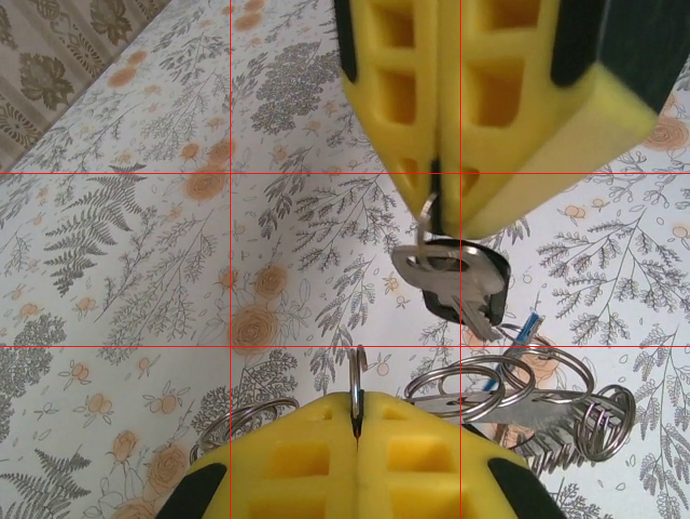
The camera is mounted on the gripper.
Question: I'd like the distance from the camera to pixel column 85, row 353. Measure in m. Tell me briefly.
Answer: It's about 0.337 m away.

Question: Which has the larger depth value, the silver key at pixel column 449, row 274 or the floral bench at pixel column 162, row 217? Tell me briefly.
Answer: Farther: the floral bench

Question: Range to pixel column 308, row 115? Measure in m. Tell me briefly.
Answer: Its depth is about 0.434 m.

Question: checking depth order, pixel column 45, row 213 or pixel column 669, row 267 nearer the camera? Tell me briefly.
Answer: Pixel column 669, row 267 is closest.

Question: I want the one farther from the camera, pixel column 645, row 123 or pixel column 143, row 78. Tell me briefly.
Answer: pixel column 143, row 78

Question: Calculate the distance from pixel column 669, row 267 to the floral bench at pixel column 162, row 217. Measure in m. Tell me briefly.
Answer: roughly 0.414 m

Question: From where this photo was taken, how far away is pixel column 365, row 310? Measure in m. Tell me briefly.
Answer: 0.308 m, roughly.

